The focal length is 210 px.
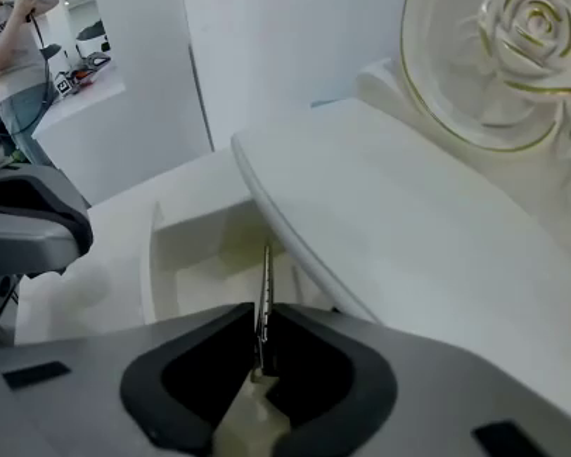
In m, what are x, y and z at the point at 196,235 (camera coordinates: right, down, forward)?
(-0.060, 0.006, 0.138)

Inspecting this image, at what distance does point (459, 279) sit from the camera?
81 millimetres

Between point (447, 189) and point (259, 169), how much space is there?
0.114 meters

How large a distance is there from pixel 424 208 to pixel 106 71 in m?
1.223

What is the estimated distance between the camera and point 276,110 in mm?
326

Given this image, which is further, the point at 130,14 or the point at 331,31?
the point at 130,14

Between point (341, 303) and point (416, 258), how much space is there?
0.039 meters

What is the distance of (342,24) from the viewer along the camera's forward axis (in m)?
0.154

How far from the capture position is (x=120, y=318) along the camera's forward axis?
150 mm

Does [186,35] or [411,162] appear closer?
[411,162]

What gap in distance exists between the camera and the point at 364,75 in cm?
14.3

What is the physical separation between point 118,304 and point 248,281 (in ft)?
0.396

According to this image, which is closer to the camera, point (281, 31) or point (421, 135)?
point (421, 135)

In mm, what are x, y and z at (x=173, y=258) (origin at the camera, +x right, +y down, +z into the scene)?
(-80, 23, 143)

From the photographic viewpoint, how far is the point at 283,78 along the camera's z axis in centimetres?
27.0

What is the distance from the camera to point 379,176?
11.4 cm

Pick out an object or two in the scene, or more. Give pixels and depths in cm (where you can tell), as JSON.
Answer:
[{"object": "thin dark makeup stick", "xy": [267, 270]}, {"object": "person", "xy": [9, 40]}, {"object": "open drawer", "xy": [196, 239], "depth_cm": 14.0}]

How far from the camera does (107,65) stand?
0.622m
